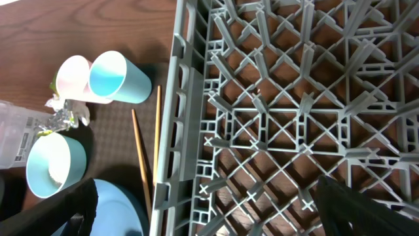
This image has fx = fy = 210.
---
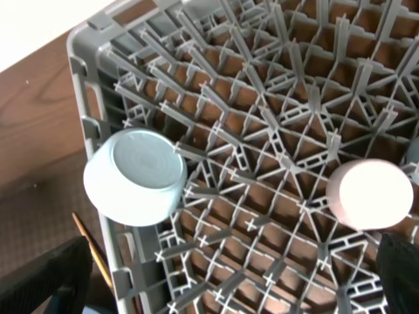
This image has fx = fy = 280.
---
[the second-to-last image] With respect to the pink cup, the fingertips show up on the right side of the frame.
